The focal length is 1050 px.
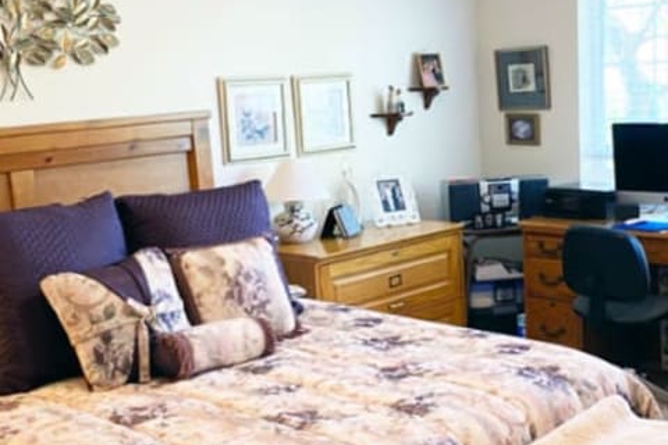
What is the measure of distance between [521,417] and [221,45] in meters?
2.33

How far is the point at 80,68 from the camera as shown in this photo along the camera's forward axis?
3976 mm

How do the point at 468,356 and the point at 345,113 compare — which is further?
the point at 345,113

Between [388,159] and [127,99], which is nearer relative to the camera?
[127,99]

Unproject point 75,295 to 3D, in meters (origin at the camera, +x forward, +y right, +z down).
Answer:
(3.08, -0.72, 0.21)

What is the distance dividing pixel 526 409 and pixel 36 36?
2214 millimetres

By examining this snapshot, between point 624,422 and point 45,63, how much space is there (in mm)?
2383

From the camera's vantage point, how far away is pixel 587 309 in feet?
13.8

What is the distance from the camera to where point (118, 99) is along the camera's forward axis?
13.4 ft

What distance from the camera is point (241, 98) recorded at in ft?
14.7

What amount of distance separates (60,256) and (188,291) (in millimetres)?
386

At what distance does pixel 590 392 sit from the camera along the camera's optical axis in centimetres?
285

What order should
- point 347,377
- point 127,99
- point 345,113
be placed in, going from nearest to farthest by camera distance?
point 347,377 < point 127,99 < point 345,113

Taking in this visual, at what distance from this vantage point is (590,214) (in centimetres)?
471

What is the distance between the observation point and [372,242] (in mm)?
4466

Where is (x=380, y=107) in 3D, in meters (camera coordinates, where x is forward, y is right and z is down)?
(5.04, 0.23, -0.55)

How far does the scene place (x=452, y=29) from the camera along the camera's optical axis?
536 cm

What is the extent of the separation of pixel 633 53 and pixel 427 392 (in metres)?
2.79

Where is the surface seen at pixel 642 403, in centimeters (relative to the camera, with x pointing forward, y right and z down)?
(301, 91, 54)

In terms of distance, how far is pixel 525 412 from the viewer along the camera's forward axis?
2.67 m

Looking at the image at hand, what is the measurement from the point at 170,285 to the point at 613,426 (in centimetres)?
142

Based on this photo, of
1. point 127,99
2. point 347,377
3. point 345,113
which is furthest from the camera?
point 345,113
